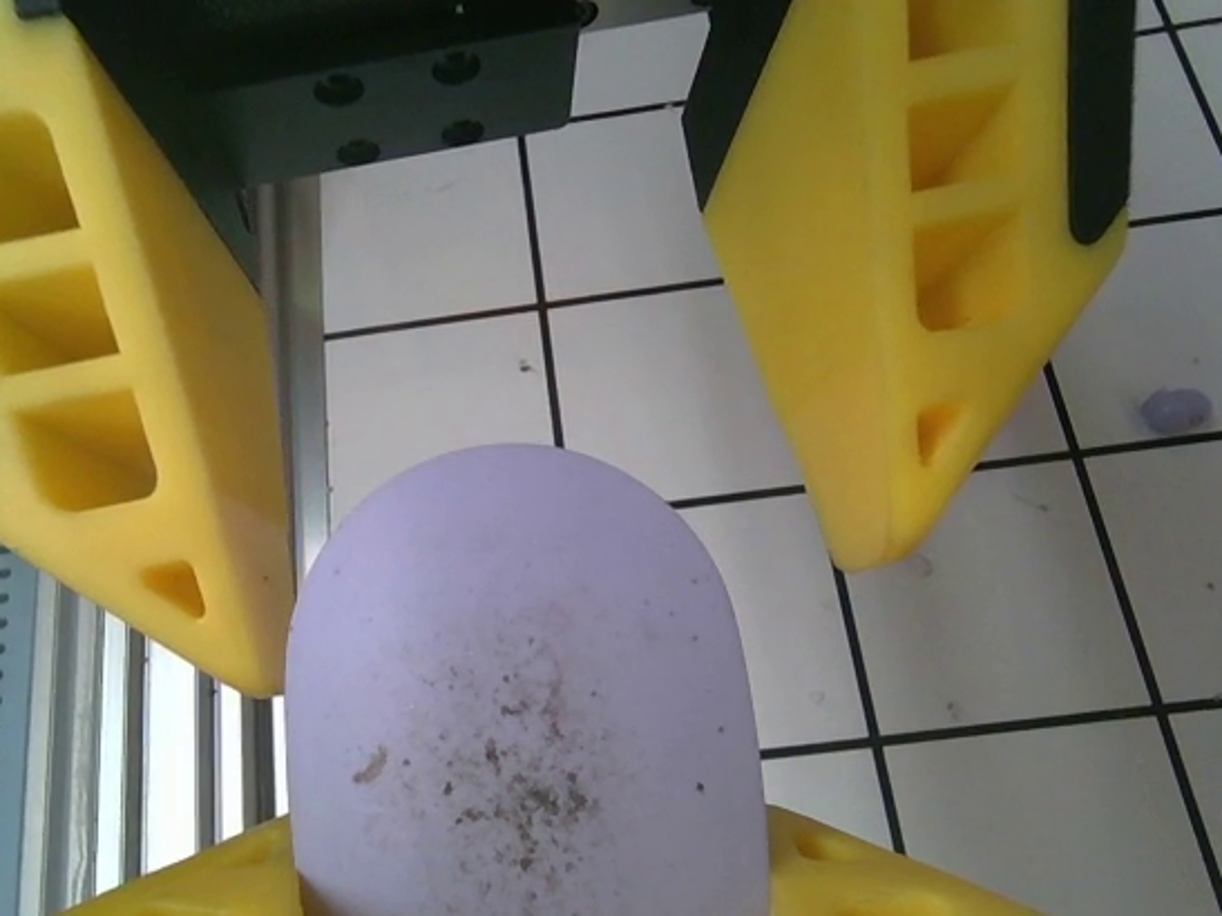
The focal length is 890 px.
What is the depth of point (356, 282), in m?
0.401
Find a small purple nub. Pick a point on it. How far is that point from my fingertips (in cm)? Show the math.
Where the fingertips would meet: at (537, 866), depth ≈ 9.3 cm
Small purple nub: at (1171, 409), depth ≈ 33.4 cm
Ahead = object depth - fingertip depth = 33.4 - 9.3 = 24.1 cm
Right of the fingertips ≈ 24.8 cm
Down from the fingertips ≈ -8.5 cm
Total distance = √(ahead² + right² + down²) = √(24.1² + 24.8² + (-8.5)²) = 35.6 cm
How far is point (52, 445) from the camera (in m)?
0.080
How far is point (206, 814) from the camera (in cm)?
33.2
